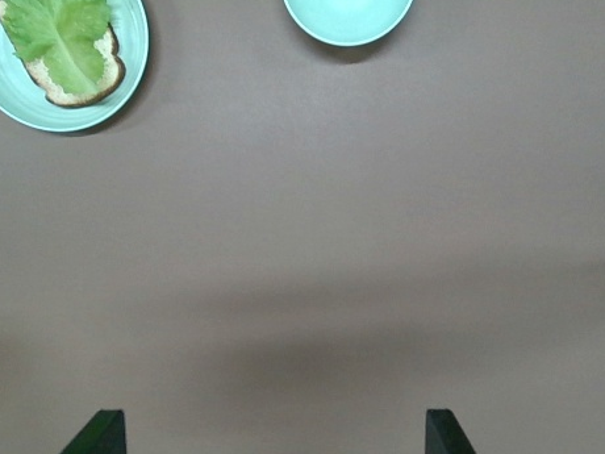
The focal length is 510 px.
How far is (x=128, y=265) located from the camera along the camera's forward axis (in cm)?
59.2

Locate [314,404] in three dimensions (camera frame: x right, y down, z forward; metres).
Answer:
(0.015, 0.211, 0.604)

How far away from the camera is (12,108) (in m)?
0.556

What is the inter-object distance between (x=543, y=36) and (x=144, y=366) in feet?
1.922

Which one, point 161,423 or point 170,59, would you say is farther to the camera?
point 161,423

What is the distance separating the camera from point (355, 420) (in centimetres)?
60.5

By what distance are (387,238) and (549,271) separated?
0.619ft

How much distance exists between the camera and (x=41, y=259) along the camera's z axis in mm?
595

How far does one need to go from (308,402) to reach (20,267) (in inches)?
14.70

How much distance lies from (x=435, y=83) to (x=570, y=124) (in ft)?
0.508

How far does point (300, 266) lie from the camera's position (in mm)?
584

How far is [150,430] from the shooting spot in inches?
24.27

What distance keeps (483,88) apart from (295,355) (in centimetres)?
36.8

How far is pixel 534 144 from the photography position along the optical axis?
55.7 cm

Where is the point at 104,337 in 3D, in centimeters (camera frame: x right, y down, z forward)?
(-23.4, 13.1, 60.4)

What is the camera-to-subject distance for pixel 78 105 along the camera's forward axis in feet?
1.824

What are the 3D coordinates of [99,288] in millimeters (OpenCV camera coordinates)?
(-237, 72, 596)

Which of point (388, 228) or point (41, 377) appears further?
point (41, 377)

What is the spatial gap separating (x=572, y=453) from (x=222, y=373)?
16.89 inches

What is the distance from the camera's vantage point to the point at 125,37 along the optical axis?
21.77 inches
